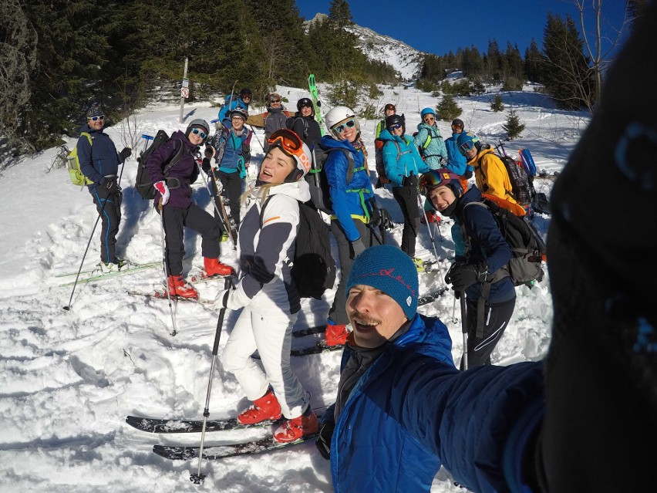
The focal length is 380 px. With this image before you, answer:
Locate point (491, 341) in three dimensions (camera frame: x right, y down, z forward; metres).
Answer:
(1.40, 0.81, 3.27)

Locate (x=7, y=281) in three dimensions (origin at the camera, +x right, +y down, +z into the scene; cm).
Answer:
(-494, 55, 588)

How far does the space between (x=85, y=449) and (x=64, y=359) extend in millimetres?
1418

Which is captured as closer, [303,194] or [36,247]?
[303,194]

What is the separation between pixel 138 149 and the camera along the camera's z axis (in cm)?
1174

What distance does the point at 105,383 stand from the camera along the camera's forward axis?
12.6ft

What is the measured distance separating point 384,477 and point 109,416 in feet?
9.46

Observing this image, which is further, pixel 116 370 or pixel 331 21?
pixel 331 21

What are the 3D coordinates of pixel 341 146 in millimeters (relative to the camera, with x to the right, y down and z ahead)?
(141, -1099, 4223)

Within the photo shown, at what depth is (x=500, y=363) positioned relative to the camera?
3.98 meters

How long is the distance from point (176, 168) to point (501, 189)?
4568 mm

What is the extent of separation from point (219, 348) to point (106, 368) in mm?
1170

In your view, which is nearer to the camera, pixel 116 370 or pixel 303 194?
pixel 303 194

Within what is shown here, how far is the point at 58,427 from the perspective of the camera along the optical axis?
10.6ft

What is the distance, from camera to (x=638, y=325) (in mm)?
271

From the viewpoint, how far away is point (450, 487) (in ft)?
8.66

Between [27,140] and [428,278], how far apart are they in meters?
13.3

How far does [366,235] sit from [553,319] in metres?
4.18

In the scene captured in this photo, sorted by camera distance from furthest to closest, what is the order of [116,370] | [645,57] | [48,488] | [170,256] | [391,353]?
1. [170,256]
2. [116,370]
3. [48,488]
4. [391,353]
5. [645,57]

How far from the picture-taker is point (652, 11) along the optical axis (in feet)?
0.73

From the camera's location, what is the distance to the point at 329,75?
74.4 ft

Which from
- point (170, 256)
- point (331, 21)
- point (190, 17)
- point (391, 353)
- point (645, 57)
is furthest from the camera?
point (331, 21)

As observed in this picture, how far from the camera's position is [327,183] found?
4.34 meters
